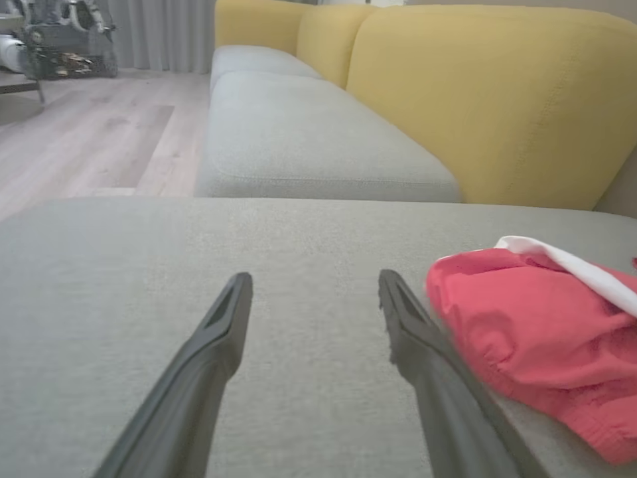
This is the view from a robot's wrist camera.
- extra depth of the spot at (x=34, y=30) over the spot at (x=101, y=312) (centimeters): 206.0
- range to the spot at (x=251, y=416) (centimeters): 19.5
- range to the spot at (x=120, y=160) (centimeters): 136.5
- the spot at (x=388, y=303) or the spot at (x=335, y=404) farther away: spot at (x=335, y=404)
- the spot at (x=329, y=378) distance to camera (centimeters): 22.3
